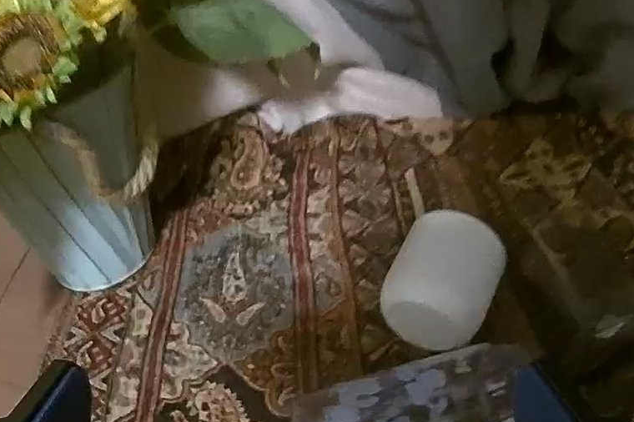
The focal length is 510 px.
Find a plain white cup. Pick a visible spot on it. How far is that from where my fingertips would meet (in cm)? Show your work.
Where the fingertips would meet: at (299, 351), depth ≈ 13.1 cm
Plain white cup: at (440, 285), depth ≈ 28.3 cm
Forward = object depth − fingertip depth = 28.3 − 13.1 = 15.2 cm
Right of the fingertips ≈ 7.9 cm
Down from the fingertips ≈ 0.4 cm
Distance = √(forward² + right² + down²) = √(15.2² + 7.9² + 0.4²) = 17.1 cm
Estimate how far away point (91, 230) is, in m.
0.347
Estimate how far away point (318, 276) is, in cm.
37.2
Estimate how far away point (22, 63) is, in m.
0.214
